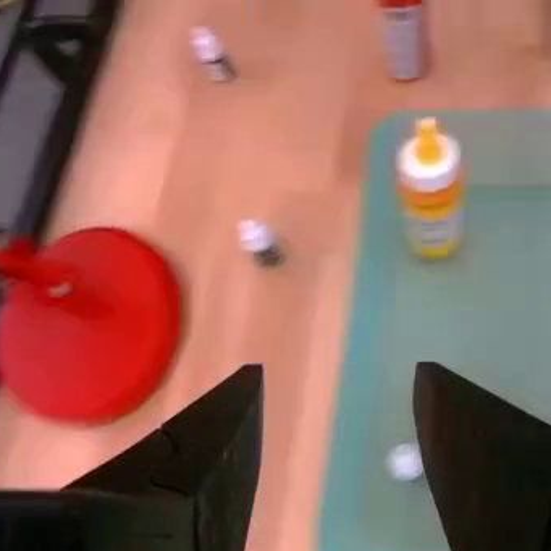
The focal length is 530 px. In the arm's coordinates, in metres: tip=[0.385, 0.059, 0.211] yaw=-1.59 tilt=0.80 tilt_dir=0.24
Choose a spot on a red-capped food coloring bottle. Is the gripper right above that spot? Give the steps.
Red-capped food coloring bottle: pixel (406, 31)
Where the gripper would land: (416, 476)
Offset right in the picture ≈ 0.025 m
Offset up in the picture ≈ 0.281 m
Picture right, in the arm's axes = (cos(yaw), sin(yaw)) = (cos(-1.59), sin(-1.59)) = (-0.019, -1.000)
Picture up, in the arm's axes = (-sin(yaw), cos(yaw)) = (1.000, -0.019)
Move = offset right × picture right + offset up × picture up = 0.025 × (-0.019, -1.000) + 0.281 × (1.000, -0.019) = (0.281, -0.030) m
New position = tip + move = (0.385, 0.059) + (0.281, -0.030) = (0.666, 0.029) m
Length of the move = √(0.281² + (-0.030)²) = 0.283 m
Lined up (within 0.02 m)? 0.283 ≥ 0.02, so no
